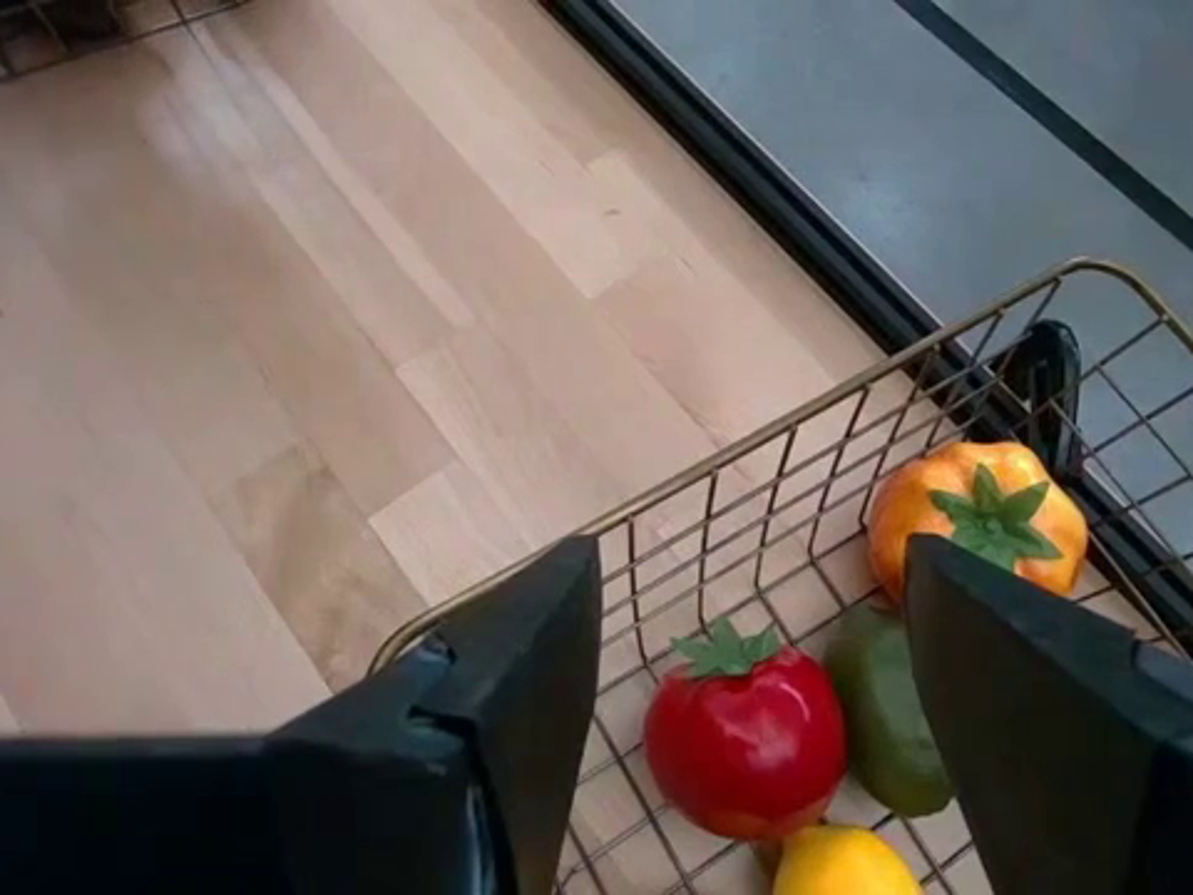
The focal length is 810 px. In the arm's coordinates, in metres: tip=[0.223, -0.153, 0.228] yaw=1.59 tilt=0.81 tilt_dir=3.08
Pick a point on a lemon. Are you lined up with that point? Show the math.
Lemon: pixel (846, 861)
Spot straight below the gripper: (662, 743)
Gap right in the image ≈ 0.065 m
Gap up in the image ≈ -0.037 m
Image right, in the arm's axes = (cos(yaw), sin(yaw)) = (cos(1.59), sin(1.59)) = (-0.019, 1.000)
Image up, in the arm's axes = (-sin(yaw), cos(yaw)) = (-1.000, -0.019)
Move = gap right × image right + gap up × image up = 0.065 × (-0.019, 1.000) + (-0.037) × (-1.000, -0.019) = (0.036, 0.066) m
Goal = tip + move = (0.223, -0.153) + (0.036, 0.066) = (0.259, -0.087) m
Length of the move = √(0.036² + 0.066²) = 0.075 m
Lined up (within 0.02 m)? 0.075 ≥ 0.02, so no
